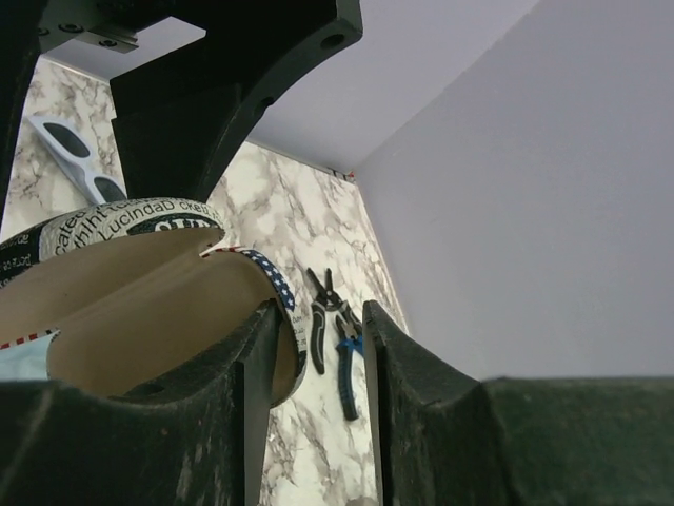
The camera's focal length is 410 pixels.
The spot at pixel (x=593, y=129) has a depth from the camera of 22.7in.
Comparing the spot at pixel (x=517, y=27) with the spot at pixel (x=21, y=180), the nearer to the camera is the spot at pixel (x=21, y=180).
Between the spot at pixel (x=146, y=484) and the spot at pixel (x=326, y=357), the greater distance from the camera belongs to the spot at pixel (x=326, y=357).
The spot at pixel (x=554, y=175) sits 23.9in from the camera.
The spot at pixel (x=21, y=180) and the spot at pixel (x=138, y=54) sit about 10.2in from each other.
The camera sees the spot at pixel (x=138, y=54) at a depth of 22.1in.
